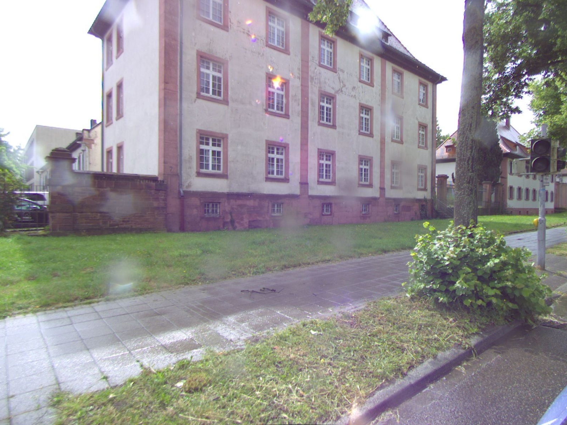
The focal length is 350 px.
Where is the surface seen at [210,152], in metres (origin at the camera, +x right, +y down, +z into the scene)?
(-3.69, -2.97, 18.05)

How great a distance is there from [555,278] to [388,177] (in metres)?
18.2

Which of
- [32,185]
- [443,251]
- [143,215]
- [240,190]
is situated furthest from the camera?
[240,190]

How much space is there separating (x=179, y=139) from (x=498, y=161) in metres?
36.5

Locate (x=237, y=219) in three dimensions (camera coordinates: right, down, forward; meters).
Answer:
(-2.15, 0.33, 16.89)

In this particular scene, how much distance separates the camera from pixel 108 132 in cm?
2129

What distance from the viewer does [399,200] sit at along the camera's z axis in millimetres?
25624

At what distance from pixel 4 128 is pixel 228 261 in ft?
112

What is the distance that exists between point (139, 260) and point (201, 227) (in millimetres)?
8308

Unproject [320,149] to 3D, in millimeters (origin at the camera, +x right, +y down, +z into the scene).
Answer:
(2161, -3528, 20370)

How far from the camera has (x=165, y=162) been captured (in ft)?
48.2

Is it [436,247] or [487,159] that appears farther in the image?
[487,159]

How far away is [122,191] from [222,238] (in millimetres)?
5159

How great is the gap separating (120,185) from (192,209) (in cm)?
307

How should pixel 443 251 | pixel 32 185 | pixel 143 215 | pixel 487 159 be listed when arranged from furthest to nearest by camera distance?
1. pixel 487 159
2. pixel 143 215
3. pixel 32 185
4. pixel 443 251

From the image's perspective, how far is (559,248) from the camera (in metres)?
10.7

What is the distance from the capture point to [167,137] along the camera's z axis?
1472 centimetres

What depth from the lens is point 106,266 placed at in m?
6.91

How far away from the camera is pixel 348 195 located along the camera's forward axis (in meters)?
22.0

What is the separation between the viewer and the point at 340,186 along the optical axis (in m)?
21.6

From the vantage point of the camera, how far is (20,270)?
6.35m

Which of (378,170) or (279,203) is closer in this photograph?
(279,203)

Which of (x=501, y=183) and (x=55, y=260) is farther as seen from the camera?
(x=501, y=183)
